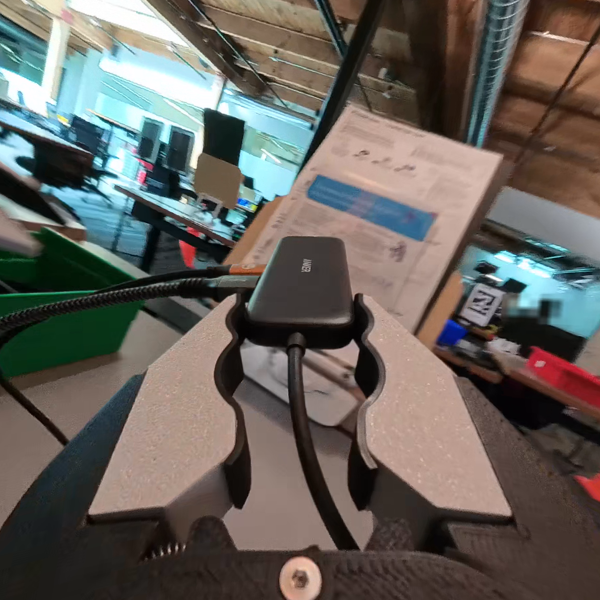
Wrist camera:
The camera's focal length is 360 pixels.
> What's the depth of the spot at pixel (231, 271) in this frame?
18.0 cm
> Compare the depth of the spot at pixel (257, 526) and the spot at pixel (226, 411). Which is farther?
the spot at pixel (257, 526)
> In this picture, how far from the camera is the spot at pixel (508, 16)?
253.0 cm
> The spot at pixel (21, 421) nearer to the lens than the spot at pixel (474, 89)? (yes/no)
yes
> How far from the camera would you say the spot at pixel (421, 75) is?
330.8 cm
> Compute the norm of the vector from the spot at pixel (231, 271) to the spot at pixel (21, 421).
28.8 cm
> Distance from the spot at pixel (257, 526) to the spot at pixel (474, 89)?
432.7 cm
